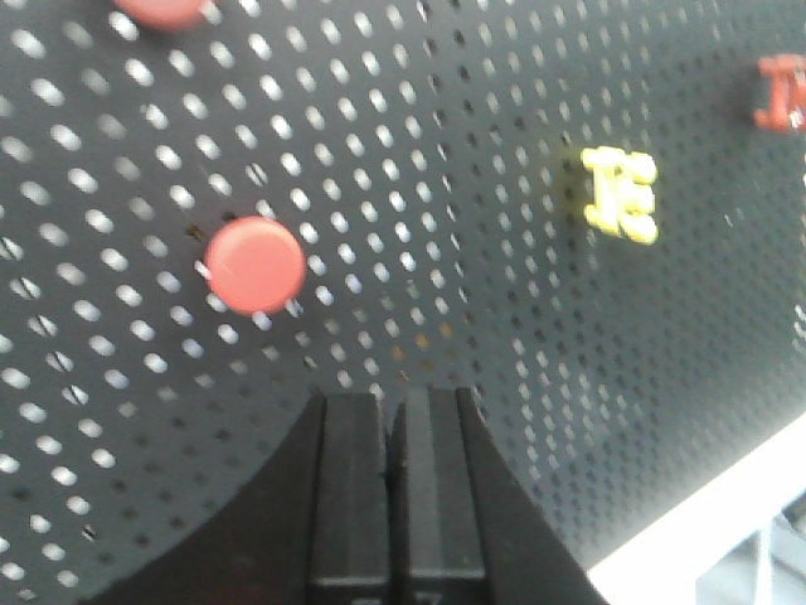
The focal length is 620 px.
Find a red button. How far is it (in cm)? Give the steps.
Position in the image: (256, 259)
Edges: (220, 230), (288, 299)
Span in pixels = sqrt((288 - 220)^2 + (299 - 230)^2) = 97 px
Real span ≈ 4.1 cm
Distance from the camera = focal length * real span / span in pixels = 620 * 4.1 / 97 = 26.2 cm
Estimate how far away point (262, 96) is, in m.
0.25
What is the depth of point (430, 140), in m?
0.29
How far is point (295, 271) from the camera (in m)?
0.26
